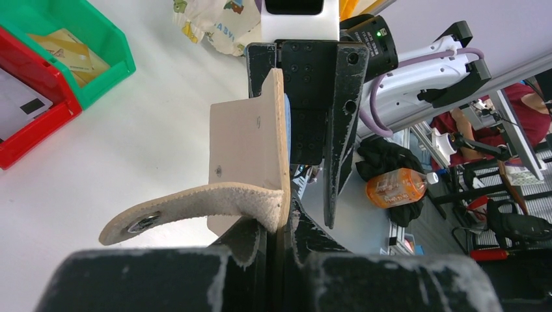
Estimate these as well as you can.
> From this photo, how wide is the orange bottle at <396, 188>?
A: 6cm B: 11cm
B
> What is the length of the orange bottle at <396, 188> at its widest or tallest, whichever is longer?
A: 21cm B: 12cm
A
> Which one is closer up, the beige card holder at <246, 191> or the green bin at <29, 16>?
A: the beige card holder B: the green bin
A
> Q: distance between the green bin at <29, 16> and the orange bottle at <396, 188>?
A: 88cm B: 19cm C: 40cm D: 9cm
A
